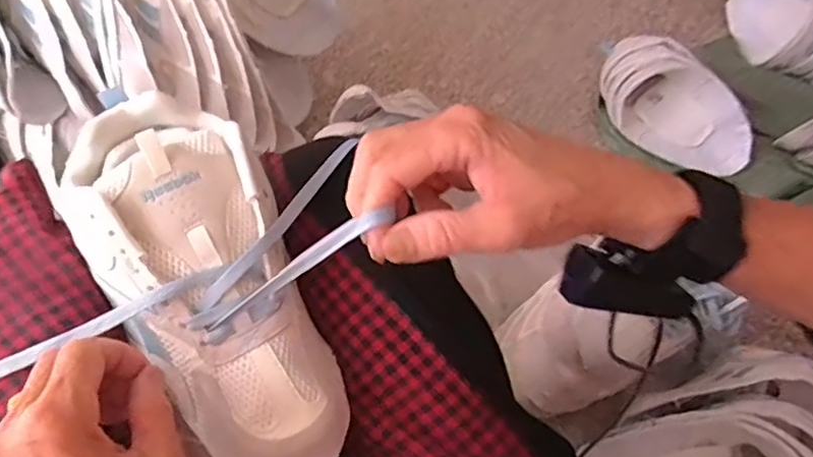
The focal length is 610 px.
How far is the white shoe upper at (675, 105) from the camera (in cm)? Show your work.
Endpoints: (608, 50), (742, 170)
Physical size ~ 29.3 cm
Size in the image = sqrt((742 - 608)**2 + (170 - 50)**2) = 180 px
Distance from the camera = focal length * physical size / size in the image = 610 * 29.3 / 180 = 99.3 cm
